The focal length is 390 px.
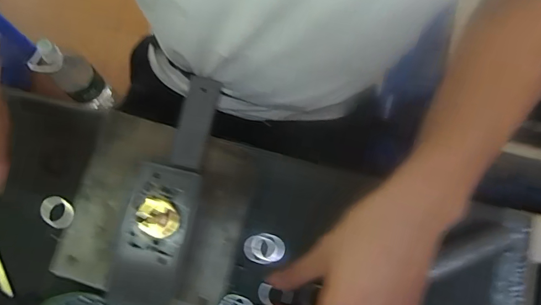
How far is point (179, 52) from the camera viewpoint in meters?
0.405

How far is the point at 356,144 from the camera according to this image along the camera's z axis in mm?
442

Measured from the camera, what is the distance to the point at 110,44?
3.435ft

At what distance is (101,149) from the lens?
0.339 metres

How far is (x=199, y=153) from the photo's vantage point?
335 millimetres

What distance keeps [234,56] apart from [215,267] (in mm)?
198

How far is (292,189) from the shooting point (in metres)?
0.356

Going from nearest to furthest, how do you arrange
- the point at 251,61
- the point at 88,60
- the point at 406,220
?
1. the point at 406,220
2. the point at 251,61
3. the point at 88,60

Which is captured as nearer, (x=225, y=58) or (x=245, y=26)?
(x=245, y=26)

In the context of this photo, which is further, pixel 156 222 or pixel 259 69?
pixel 259 69

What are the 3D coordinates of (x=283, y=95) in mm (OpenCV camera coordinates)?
(14, -63, 430)

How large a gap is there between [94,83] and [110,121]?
73.4 centimetres

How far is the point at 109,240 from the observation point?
32.8 centimetres

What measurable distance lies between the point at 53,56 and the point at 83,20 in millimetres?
194

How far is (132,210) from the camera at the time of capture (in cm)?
28.2

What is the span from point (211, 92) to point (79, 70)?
0.778 meters

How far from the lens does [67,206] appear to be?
1.137ft

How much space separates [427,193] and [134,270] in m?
0.215

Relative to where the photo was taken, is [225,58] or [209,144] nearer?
[209,144]

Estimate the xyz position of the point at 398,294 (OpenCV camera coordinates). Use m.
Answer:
(0.086, 0.096, 0.272)

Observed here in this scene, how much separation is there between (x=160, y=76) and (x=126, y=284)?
34.4cm

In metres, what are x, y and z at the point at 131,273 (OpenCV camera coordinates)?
(-0.102, 0.088, 0.277)

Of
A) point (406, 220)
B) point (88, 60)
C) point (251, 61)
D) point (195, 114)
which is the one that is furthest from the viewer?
point (88, 60)
